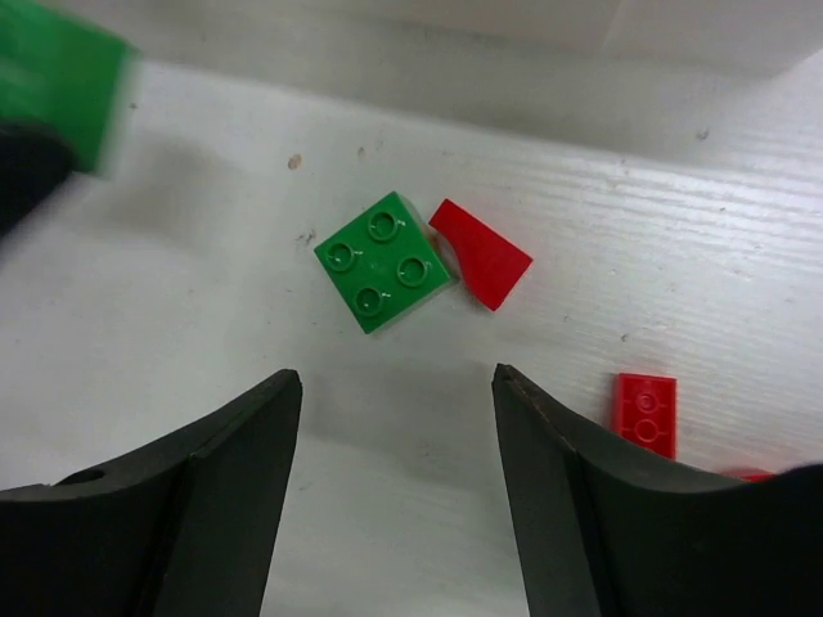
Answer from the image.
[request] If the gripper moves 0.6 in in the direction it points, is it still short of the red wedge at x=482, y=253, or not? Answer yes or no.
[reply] yes
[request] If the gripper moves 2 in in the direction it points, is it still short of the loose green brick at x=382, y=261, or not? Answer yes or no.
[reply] no
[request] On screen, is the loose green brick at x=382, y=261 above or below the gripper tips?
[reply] above
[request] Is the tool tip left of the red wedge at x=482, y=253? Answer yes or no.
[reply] yes
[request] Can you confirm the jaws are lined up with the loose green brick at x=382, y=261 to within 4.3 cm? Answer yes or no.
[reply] yes
